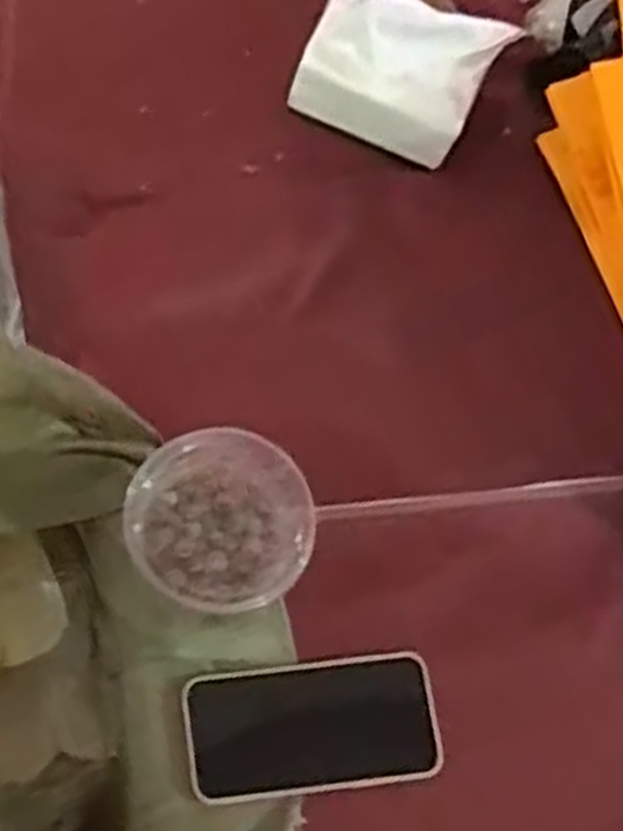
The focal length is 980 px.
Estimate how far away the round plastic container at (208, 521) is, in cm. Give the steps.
Edges: (122, 521), (318, 521)
Actual size across the view ≈ 12.5 cm
Size in the image = 318 - 122 = 196 px
Depth = focal length * actual size / size in the image = 980 * 12.5 / 196 = 62.5 cm
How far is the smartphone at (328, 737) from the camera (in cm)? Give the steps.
Edges: (185, 741), (436, 710)
Actual size across the view ≈ 16.5 cm
Size in the image = sqrt((436 - 185)^2 + (741 - 710)^2) = 253 px
Depth = focal length * actual size / size in the image = 980 * 16.5 / 253 = 63.9 cm
